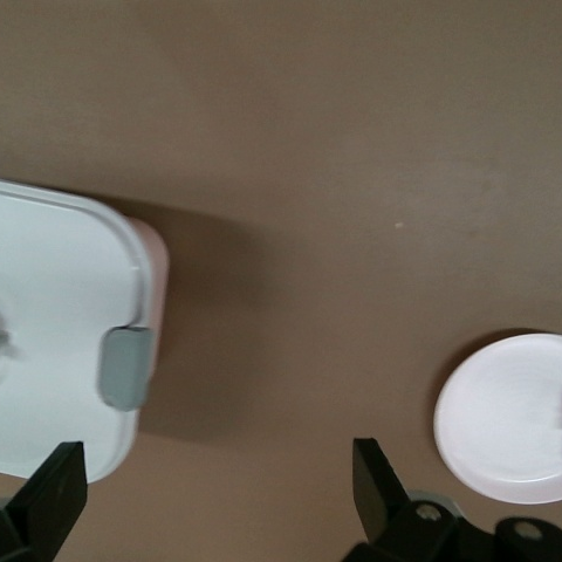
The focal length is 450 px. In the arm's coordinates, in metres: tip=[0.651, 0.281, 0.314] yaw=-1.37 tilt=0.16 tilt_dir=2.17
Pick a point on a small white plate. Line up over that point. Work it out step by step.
Small white plate: at (528, 417)
Spot straight below the gripper: (280, 286)
Error right in the picture ≈ 0.256 m
Error up in the picture ≈ -0.136 m
Picture right, in the arm's axes = (cos(yaw), sin(yaw)) = (cos(-1.37), sin(-1.37)) = (0.199, -0.980)
Picture up, in the arm's axes = (-sin(yaw), cos(yaw)) = (0.980, 0.199)
Move = error right * picture right + error up * picture up = 0.256 * (0.199, -0.980) + (-0.136) * (0.980, 0.199) = (-0.082, -0.278) m
New position = tip + move = (0.651, 0.281) + (-0.082, -0.278) = (0.569, 0.003) m
Distance to move = sqrt((-0.082)^2 + (-0.278)^2) = 0.290 m
Already lined up (within 0.02 m)? 0.290 >= 0.02, so no
